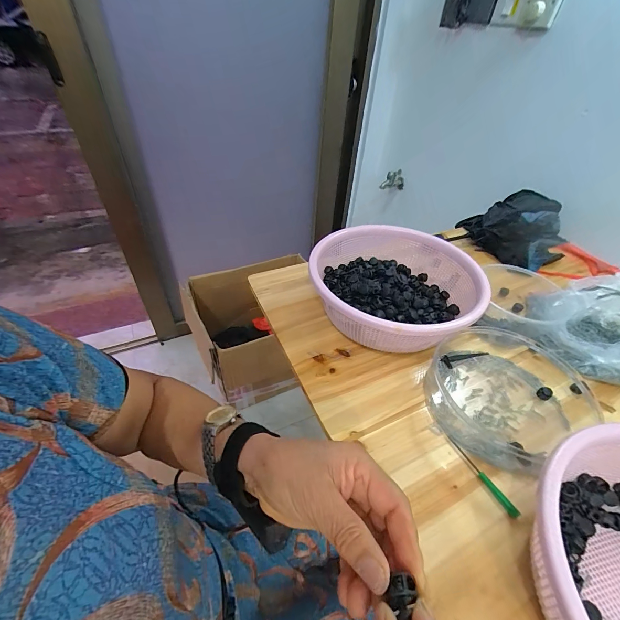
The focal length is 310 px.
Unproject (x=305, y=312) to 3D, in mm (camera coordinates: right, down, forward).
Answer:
(-9, 5, 565)

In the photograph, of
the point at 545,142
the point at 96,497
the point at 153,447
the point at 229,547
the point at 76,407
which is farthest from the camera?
the point at 545,142

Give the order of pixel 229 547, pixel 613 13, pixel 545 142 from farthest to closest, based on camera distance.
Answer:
pixel 545 142 > pixel 613 13 > pixel 229 547

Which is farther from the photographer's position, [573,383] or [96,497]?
[573,383]

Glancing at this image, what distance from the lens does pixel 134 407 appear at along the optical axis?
29.5 centimetres

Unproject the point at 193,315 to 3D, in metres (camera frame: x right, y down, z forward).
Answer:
(-0.464, 0.022, 1.234)

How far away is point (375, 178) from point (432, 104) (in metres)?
0.308

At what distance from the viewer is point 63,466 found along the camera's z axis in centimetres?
19.5

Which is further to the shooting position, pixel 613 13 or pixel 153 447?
pixel 613 13

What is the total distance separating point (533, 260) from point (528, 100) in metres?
0.611

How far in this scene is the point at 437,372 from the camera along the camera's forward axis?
1.532 ft

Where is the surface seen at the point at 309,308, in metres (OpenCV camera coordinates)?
(-0.001, -0.003, 0.573)

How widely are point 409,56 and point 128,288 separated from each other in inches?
69.80

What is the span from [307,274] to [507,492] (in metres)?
0.471

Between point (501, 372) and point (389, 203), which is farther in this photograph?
point (389, 203)

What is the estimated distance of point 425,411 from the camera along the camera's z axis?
1.404 ft

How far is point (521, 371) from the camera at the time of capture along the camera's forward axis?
19.06 inches

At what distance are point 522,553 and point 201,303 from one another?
1276mm

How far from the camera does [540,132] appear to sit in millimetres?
1046

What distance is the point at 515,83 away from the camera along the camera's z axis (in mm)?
890

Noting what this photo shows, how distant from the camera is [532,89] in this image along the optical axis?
0.914 meters

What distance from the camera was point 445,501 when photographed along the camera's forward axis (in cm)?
34.6

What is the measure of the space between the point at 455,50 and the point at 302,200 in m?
0.617
